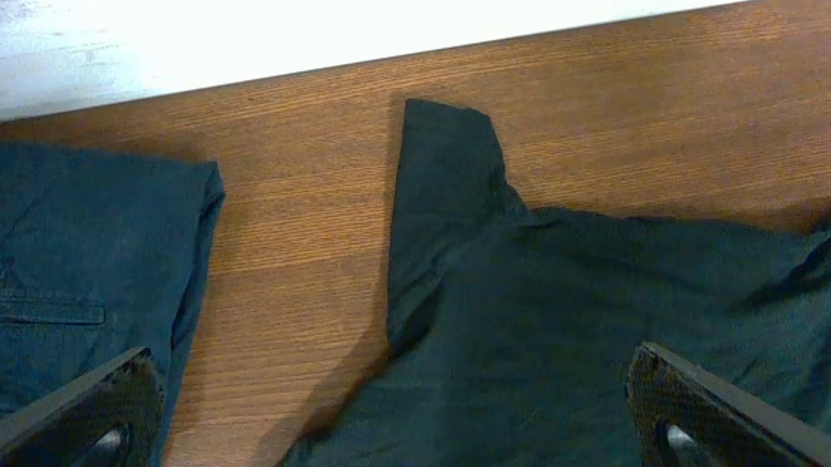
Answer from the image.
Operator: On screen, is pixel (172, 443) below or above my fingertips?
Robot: Pixel (172, 443) appears below the fingertips in the photo.
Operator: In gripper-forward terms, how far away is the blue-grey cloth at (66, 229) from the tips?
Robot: About 20.4 centimetres.
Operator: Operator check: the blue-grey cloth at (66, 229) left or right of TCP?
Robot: Left, no doubt.
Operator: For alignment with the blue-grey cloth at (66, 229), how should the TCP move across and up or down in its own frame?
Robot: Go 21.8 centimetres to the left and 8.4 centimetres down.
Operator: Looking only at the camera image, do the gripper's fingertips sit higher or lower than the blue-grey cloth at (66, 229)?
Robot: In the camera image, the gripper's fingertips appear lower than the blue-grey cloth at (66, 229).
